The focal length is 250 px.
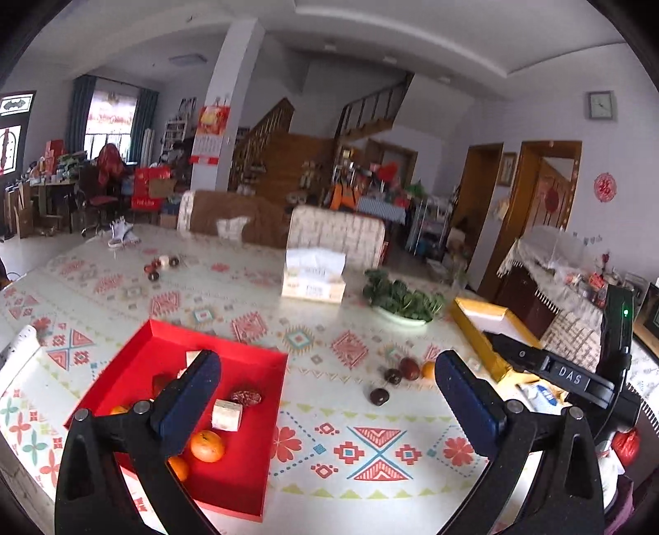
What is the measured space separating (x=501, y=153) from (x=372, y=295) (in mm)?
3314

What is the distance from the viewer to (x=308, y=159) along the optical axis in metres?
3.900

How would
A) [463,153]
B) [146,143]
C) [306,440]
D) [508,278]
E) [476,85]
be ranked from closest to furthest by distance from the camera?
[306,440] → [508,278] → [476,85] → [463,153] → [146,143]

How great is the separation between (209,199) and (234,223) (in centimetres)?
16.1

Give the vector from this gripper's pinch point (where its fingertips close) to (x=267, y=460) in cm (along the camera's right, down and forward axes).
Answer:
(-6.7, 16.5, 8.6)

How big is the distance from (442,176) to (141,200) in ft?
16.124

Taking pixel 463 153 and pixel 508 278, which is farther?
pixel 463 153

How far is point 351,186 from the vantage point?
286.8cm

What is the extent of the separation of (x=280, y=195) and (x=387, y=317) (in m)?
3.317

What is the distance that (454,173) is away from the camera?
12.544 feet

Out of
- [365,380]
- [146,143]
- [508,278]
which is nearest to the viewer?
[365,380]

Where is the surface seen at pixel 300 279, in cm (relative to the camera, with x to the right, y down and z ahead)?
(-6.1, 0.4, 53.8)

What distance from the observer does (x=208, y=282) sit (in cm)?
53.8

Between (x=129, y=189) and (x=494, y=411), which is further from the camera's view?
(x=129, y=189)

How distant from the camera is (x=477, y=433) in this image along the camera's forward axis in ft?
0.212

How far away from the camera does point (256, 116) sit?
439.4 cm

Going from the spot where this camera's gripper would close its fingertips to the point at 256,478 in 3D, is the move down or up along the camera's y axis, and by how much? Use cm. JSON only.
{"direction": "down", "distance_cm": 17.3}

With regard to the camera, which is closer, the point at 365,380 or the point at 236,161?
the point at 365,380

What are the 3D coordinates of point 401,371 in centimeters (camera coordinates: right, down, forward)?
(12.2, 15.8, 39.3)

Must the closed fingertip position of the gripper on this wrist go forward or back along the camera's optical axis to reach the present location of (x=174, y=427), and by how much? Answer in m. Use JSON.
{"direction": "back", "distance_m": 0.069}

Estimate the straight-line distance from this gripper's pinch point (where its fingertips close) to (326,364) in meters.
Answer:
0.279

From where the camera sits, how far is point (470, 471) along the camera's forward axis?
22.2 cm

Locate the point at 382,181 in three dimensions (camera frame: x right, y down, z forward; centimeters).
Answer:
(70.8, -127.4, 313.6)

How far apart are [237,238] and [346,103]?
478.4 centimetres

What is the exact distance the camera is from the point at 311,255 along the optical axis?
0.562 meters

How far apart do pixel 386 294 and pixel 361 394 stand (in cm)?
27.8

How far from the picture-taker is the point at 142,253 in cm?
58.2
